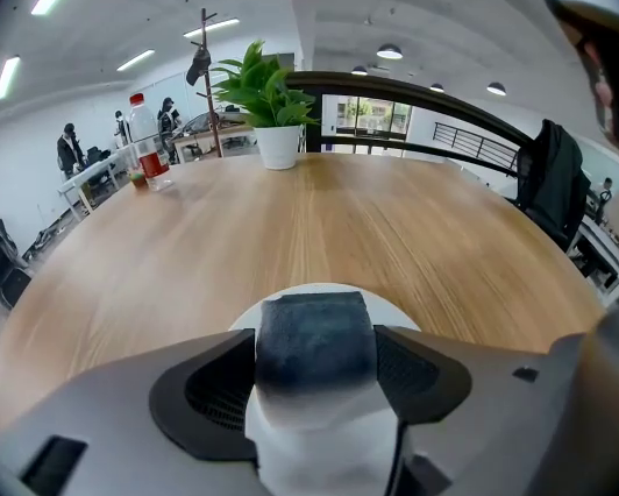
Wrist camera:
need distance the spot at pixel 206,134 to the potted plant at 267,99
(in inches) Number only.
54.8
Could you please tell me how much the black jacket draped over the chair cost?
Sorry, the photo can't show that.
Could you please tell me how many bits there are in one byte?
Eight bits.
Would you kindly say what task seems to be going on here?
The gripper seems to be handling a dark blue and white object over a round white plate on the table.
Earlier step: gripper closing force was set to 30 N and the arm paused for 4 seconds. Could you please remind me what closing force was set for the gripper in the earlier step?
The gripper closing force was set to 30 N.
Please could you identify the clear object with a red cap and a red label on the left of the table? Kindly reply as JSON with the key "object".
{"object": "bottle"}
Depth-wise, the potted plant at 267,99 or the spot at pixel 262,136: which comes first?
potted plant at 267,99
